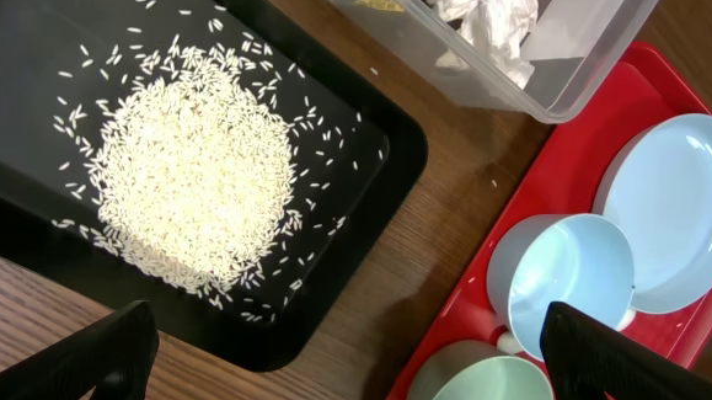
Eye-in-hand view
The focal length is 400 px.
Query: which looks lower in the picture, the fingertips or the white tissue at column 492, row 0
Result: the fingertips
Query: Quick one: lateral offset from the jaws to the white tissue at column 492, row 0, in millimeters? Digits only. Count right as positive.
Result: +83
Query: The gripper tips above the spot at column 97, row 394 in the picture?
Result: yes
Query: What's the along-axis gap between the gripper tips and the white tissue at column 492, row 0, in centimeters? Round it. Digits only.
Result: 19
